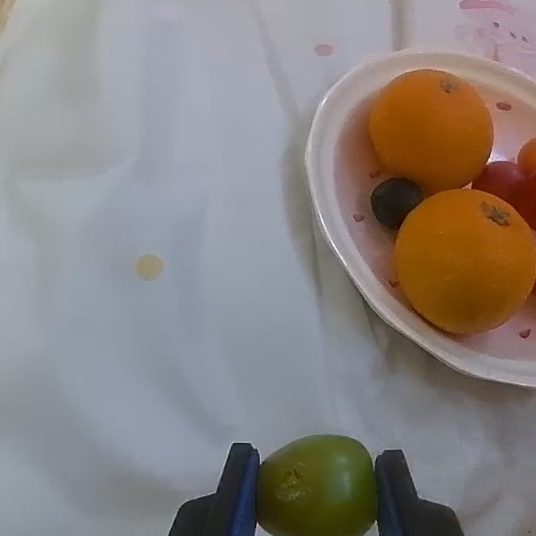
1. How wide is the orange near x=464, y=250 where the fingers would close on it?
5.9 cm
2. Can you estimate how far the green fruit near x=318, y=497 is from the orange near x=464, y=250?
11.5 cm
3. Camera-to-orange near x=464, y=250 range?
17.9 cm
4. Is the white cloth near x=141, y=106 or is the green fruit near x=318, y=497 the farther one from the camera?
the white cloth
